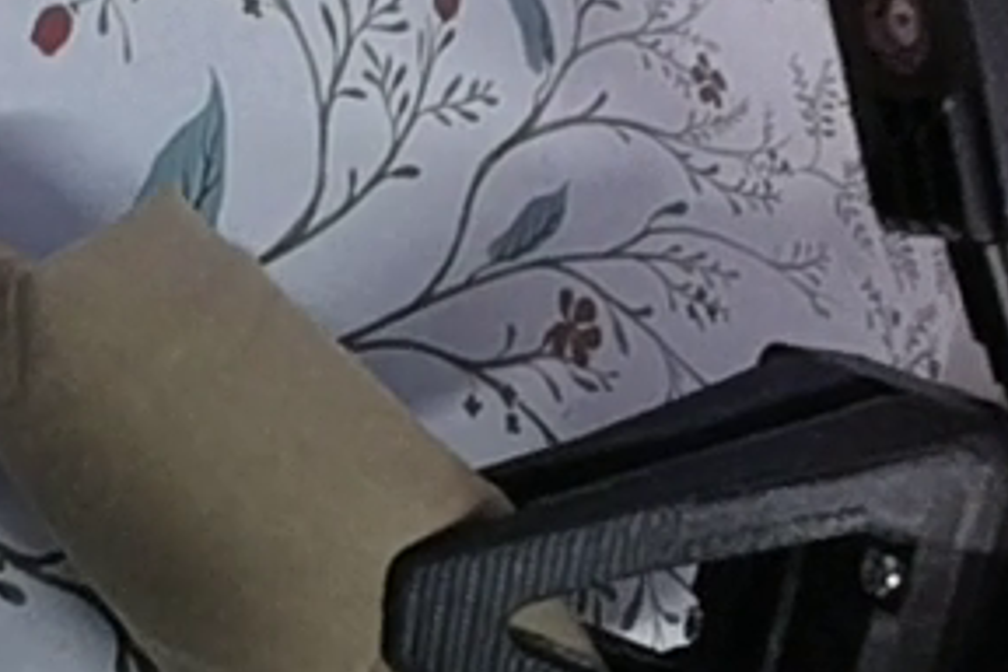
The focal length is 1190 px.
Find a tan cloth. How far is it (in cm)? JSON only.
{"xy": [222, 470], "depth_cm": 13.0}
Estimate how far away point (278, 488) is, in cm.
13.3
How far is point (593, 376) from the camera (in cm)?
22.7
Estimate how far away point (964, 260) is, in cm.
15.9
